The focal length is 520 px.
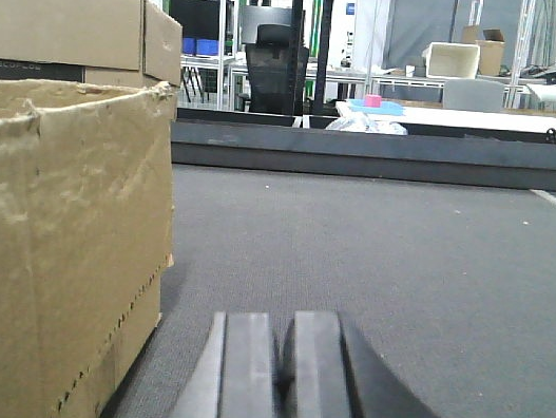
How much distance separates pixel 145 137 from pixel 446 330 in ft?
1.029

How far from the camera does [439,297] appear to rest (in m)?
0.529

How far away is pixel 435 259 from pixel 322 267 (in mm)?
144

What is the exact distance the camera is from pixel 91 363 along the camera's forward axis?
11.78 inches

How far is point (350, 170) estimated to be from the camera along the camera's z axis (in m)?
1.009

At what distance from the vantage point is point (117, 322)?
32.3 cm

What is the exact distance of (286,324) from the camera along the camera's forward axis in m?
0.546

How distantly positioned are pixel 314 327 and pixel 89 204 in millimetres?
151

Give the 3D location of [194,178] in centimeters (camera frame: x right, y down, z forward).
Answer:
(-15.3, -5.5, 95.7)

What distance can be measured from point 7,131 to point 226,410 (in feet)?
0.517

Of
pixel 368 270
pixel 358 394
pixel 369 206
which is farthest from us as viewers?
pixel 369 206

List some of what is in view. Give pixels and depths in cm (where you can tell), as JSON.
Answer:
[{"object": "worn brown cardboard box", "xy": [50, 269], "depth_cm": 20.6}, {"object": "chair", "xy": [275, 61]}]

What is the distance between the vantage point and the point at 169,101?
415 mm

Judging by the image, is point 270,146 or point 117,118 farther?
point 270,146

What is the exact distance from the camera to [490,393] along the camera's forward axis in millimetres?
383

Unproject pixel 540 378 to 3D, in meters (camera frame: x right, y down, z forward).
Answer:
(0.201, 0.130, 0.403)

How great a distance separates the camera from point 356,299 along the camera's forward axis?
1.693ft

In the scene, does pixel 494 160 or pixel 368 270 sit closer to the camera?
pixel 368 270
